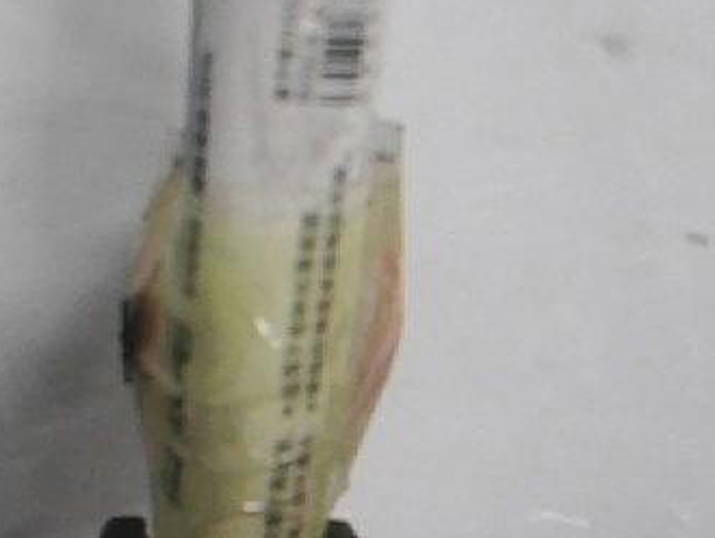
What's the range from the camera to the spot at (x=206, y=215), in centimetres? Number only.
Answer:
8.1
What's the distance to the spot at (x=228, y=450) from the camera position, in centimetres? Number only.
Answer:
8.8
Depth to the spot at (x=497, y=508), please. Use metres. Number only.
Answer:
0.180
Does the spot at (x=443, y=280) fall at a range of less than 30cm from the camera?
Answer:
Yes
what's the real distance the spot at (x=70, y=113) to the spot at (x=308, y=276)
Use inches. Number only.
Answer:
2.3
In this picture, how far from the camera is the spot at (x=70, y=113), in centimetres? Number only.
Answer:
12.9
